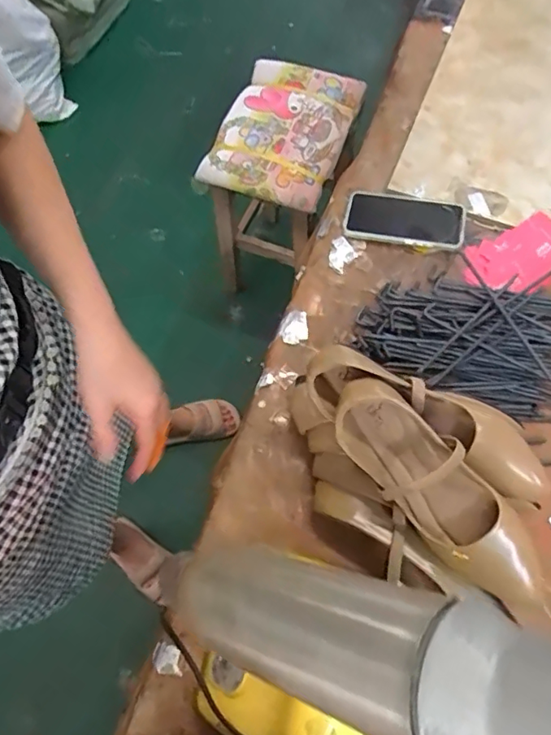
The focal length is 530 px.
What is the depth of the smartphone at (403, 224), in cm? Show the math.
Opposite edges: (345, 212), (465, 227)
Actual span across the line of sight ≈ 17.0 cm
Apparent span = √((465 - 345)² + (227 - 212)²) = 121 px
Distance = focal length × actual span / apparent span = 530 × 17.0 / 121 = 74.5 cm
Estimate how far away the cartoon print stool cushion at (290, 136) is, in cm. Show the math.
Opposite edges: (308, 66), (253, 198)
Actual span across the line of sight ≈ 29.1 cm
Apparent span = √((308 - 253)² + (198 - 66)²) = 143 px
Distance = focal length × actual span / apparent span = 530 × 29.1 / 143 = 107.9 cm
